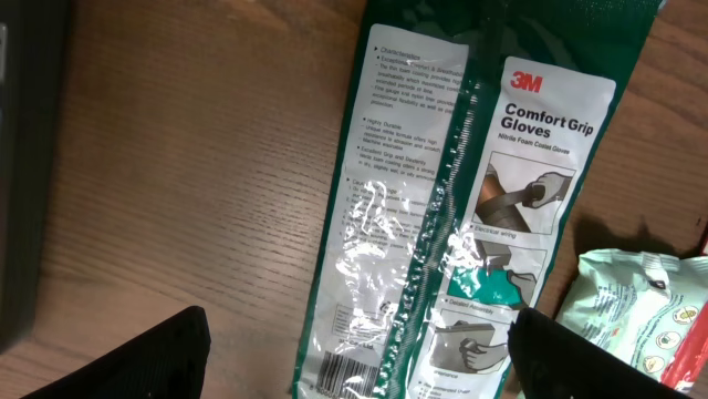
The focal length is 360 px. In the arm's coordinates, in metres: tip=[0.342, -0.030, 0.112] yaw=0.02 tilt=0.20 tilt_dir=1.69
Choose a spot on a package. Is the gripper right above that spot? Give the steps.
Package: at (490, 78)
Where the gripper would land: (359, 211)
Offset right in the image ≈ 0.064 m
Offset up in the image ≈ 0.071 m
Image right, in the arm's axes = (cos(yaw), sin(yaw)) = (cos(0.02), sin(0.02)) = (1.000, 0.020)
Image up, in the arm's axes = (-sin(yaw), cos(yaw)) = (-0.020, 1.000)
Move = offset right × image right + offset up × image up = 0.064 × (1.000, 0.020) + 0.071 × (-0.020, 1.000) = (0.063, 0.072) m
Target = tip + move = (0.342, -0.030) + (0.063, 0.072) = (0.405, 0.042) m
Distance to move = √(0.063² + 0.072²) = 0.096 m
Lined up (within 0.02 m)? 0.096 ≥ 0.02, so no
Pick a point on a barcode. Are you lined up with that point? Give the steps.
Barcode: at (345, 377)
Where the gripper would land: (359, 211)
Offset right in the image ≈ -0.006 m
Offset up in the image ≈ -0.111 m
Image right, in the arm's axes = (cos(yaw), sin(yaw)) = (cos(0.02), sin(0.02)) = (1.000, 0.020)
Image up, in the arm's axes = (-sin(yaw), cos(yaw)) = (-0.020, 1.000)
Move = offset right × image right + offset up × image up = -0.006 × (1.000, 0.020) + (-0.111) × (-0.020, 1.000) = (-0.004, -0.111) m
Target = tip + move = (0.342, -0.030) + (-0.004, -0.111) = (0.338, -0.141) m
Distance to move = √((-0.004)² + (-0.111)²) = 0.111 m
Lined up (within 0.02 m)? 0.111 ≥ 0.02, so no
